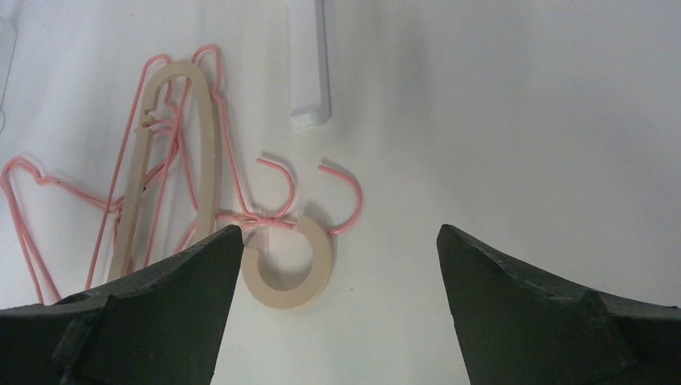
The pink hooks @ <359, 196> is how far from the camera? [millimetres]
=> ~285 mm.
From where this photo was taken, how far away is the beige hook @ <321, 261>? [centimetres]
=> ~27.2 cm.
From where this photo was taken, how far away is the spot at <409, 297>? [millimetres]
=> ~253 mm.
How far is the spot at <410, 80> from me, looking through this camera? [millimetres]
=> ~300 mm.
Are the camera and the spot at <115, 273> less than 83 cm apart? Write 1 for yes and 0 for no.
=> 1
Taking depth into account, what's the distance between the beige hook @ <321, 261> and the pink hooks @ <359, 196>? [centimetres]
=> ~6.1 cm.
